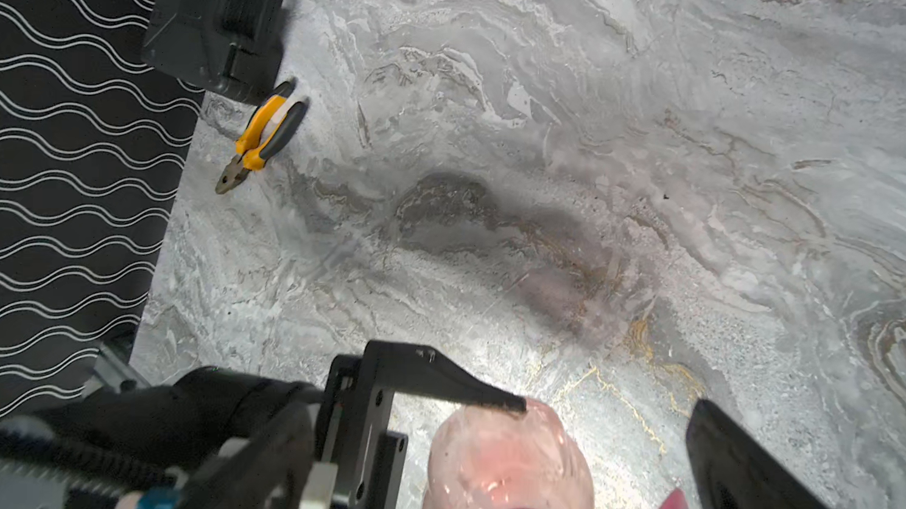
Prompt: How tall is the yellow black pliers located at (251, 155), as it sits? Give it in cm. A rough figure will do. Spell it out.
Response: two centimetres

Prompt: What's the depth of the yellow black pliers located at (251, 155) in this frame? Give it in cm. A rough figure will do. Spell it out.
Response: fifty centimetres

